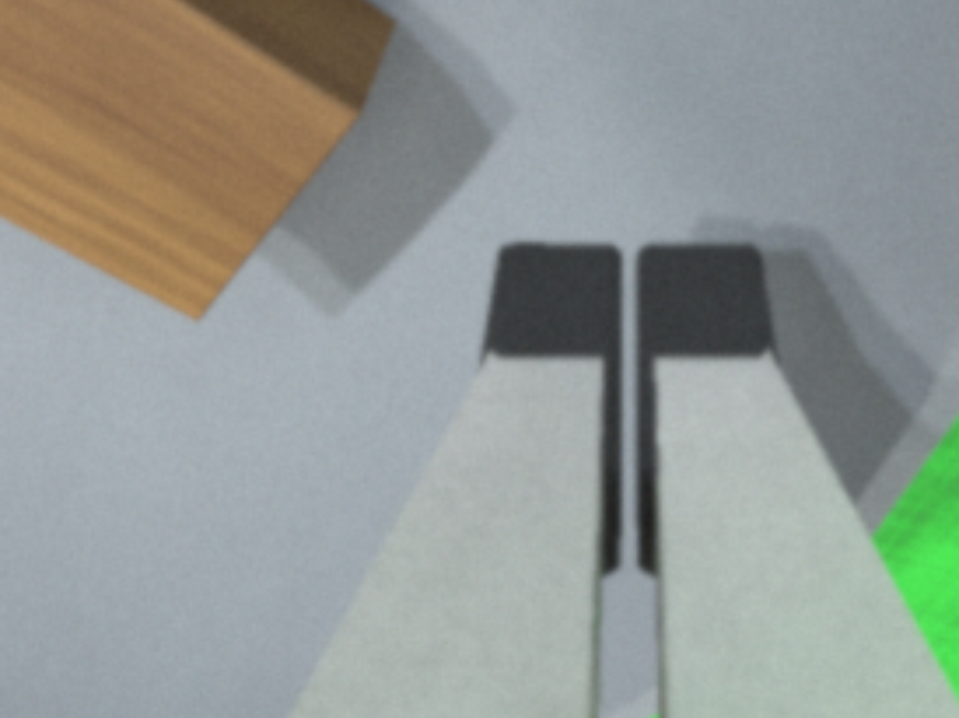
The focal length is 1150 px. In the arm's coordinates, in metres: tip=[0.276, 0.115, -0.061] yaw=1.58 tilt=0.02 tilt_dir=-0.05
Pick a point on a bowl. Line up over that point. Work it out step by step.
Bowl: at (600, 29)
Where the gripper would land: (630, 133)
Error right in the picture ~ -0.003 m
Error up in the picture ~ 0.009 m
Picture right, in the arm's axes = (cos(yaw), sin(yaw)) = (cos(1.58), sin(1.58)) = (-0.009, 1.000)
Picture up, in the arm's axes = (-sin(yaw), cos(yaw)) = (-1.000, -0.009)
Move = error right * picture right + error up * picture up = -0.003 * (-0.009, 1.000) + 0.009 * (-1.000, -0.009) = (-0.009, -0.003) m
New position = tip + move = (0.276, 0.115) + (-0.009, -0.003) = (0.267, 0.112) m
Length of the move = sqrt((-0.009)**2 + (-0.003)**2) = 0.009 m
Lined up before moving (within 0.02 m)? 0.009 < 0.02, so yes
